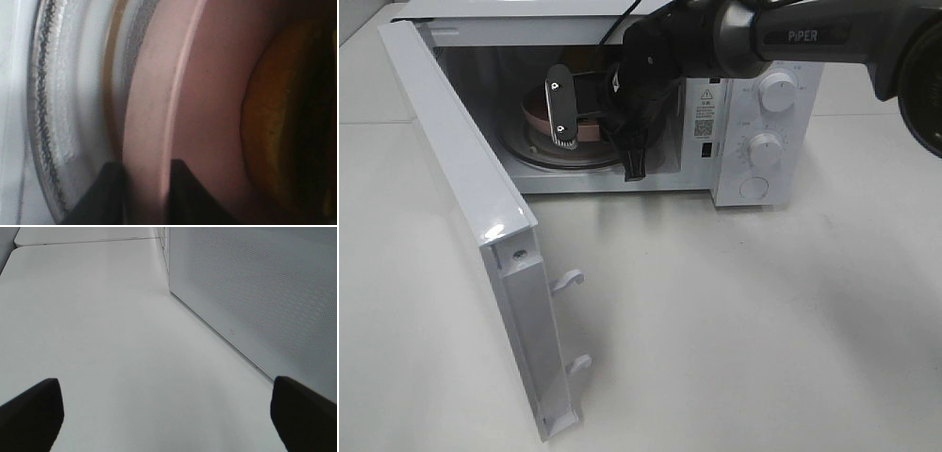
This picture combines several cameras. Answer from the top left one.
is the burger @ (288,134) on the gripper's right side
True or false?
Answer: True.
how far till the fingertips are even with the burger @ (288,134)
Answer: 5.5 centimeters.
